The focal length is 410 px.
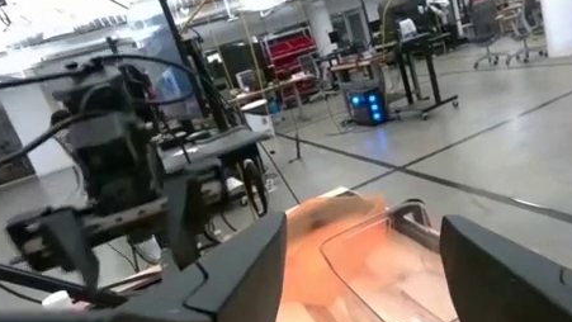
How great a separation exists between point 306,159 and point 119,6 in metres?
3.181

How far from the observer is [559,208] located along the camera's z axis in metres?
2.182

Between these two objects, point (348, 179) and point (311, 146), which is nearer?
point (348, 179)

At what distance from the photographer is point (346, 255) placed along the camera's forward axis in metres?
0.670

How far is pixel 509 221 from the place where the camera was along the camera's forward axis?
7.399 ft

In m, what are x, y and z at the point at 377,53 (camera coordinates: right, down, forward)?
(1.150, -1.341, 5.065)

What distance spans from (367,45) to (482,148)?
2708 millimetres

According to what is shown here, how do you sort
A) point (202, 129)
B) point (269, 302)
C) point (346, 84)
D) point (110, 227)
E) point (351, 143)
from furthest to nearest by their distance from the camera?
point (346, 84)
point (351, 143)
point (202, 129)
point (110, 227)
point (269, 302)

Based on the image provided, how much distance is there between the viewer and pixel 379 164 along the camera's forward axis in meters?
3.793

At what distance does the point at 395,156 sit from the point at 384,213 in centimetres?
320.2

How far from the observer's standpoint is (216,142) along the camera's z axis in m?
1.492

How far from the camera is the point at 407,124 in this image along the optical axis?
189.32 inches

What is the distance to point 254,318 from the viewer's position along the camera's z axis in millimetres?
78

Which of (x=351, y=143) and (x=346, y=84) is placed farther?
(x=346, y=84)

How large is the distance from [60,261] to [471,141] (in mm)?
3799

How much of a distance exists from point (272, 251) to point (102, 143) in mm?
319

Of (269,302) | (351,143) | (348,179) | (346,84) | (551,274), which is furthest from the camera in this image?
(346,84)

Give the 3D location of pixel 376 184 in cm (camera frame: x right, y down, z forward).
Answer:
(75.5, 19.4, 337.8)

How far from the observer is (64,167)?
19.239ft

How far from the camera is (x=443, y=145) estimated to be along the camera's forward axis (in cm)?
375.4

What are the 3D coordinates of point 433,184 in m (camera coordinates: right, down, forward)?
(1.121, 0.178, 3.038)

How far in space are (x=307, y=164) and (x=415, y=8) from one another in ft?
7.988

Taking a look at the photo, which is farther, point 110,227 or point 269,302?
point 110,227
